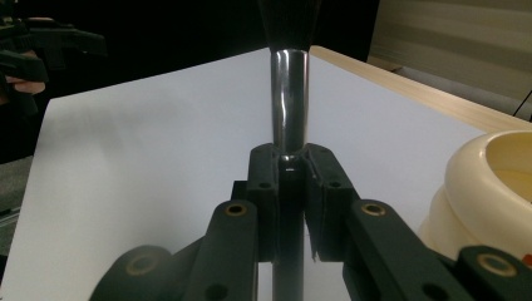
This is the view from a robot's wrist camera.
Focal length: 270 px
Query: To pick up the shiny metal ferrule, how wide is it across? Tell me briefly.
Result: 1.1 cm wide.
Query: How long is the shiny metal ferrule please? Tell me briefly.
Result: About 3.2 cm, I think.
